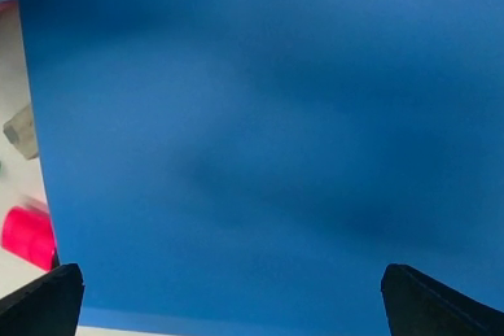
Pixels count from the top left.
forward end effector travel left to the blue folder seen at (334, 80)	0.070 m.
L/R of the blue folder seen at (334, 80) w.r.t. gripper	Right.
